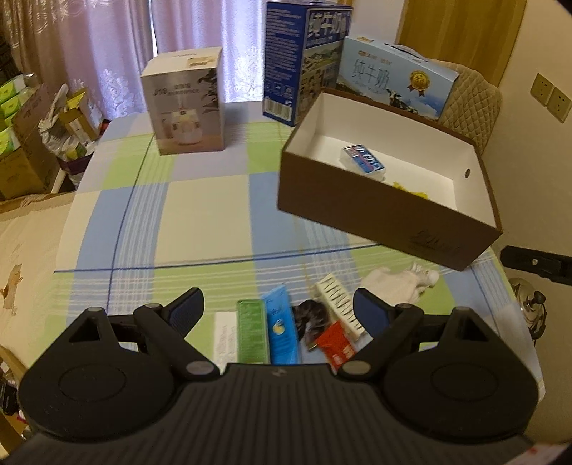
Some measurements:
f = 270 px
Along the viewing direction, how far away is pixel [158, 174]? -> 463 mm.
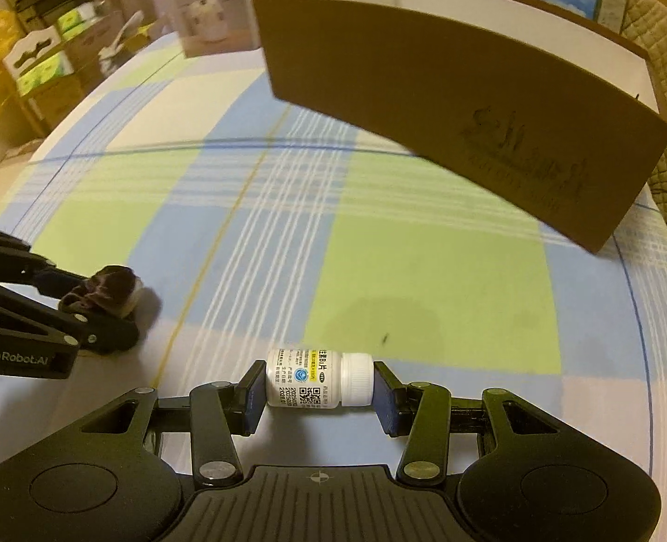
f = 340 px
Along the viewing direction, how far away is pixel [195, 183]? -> 271 mm.
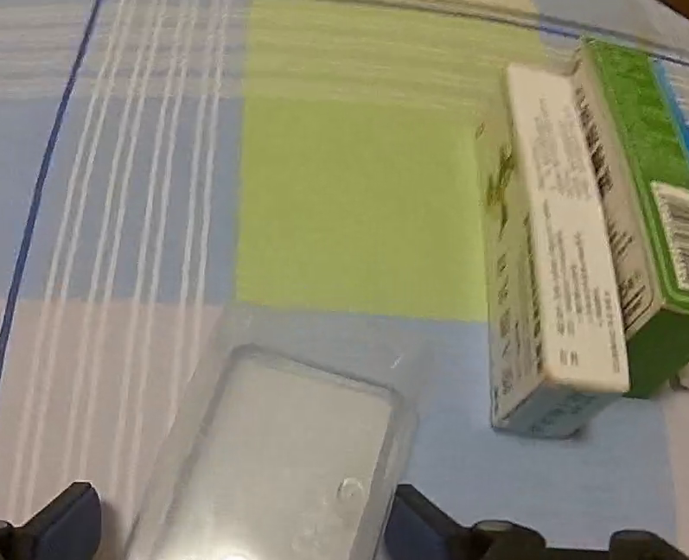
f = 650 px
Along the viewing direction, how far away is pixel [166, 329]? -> 191 mm.
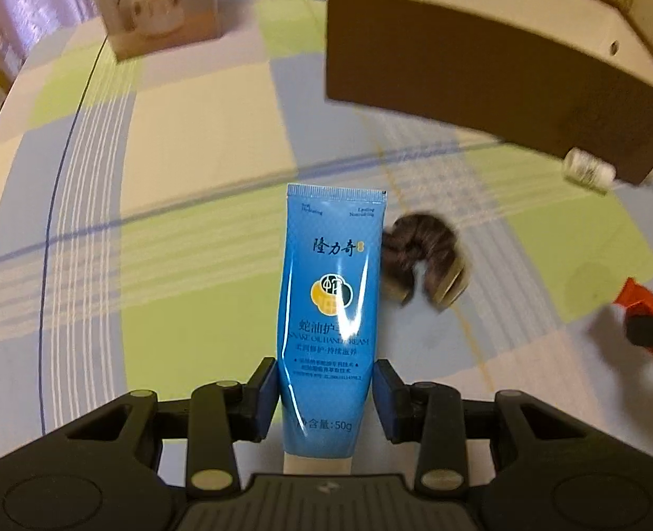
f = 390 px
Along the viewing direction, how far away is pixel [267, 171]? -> 303 mm.
